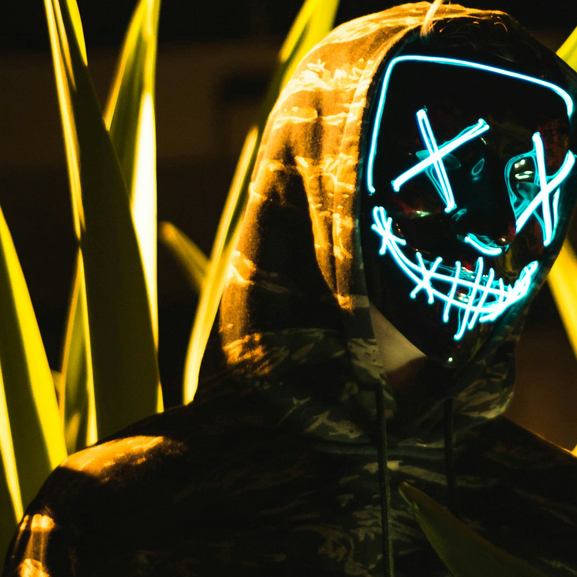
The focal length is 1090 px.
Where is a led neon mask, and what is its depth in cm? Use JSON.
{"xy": [465, 192], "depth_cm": 67.6}
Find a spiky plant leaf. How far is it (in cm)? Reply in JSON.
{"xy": [99, 208], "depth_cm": 81.4}
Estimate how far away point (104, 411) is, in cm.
81.8
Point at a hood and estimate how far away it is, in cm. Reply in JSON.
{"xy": [321, 261], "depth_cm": 66.5}
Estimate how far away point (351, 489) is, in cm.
65.3
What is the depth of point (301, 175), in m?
0.688
